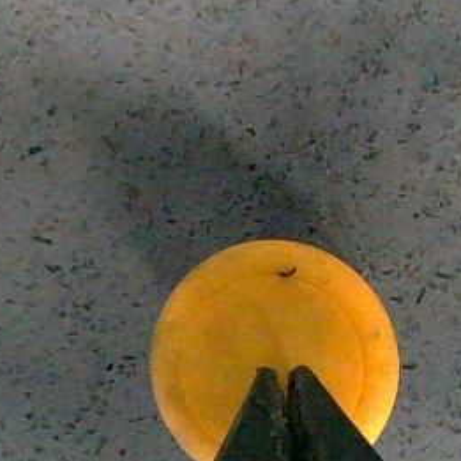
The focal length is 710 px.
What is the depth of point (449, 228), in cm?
17.8
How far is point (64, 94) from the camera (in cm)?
19.5
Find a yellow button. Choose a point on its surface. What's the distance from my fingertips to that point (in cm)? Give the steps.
Where the fingertips would meet: at (283, 388), depth: about 10.0 cm
Yellow button: at (281, 306), depth: about 10.8 cm
Ahead = object depth - fingertip depth = 10.8 - 10.0 = 0.8 cm
Right of the fingertips: about 0.0 cm
Down from the fingertips: about -1.1 cm
Total distance = sqrt(ahead^2 + right^2 + down^2) = sqrt(0.8^2 + 0.0^2 + (-1.1)^2) = 1.4 cm
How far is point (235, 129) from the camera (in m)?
0.188
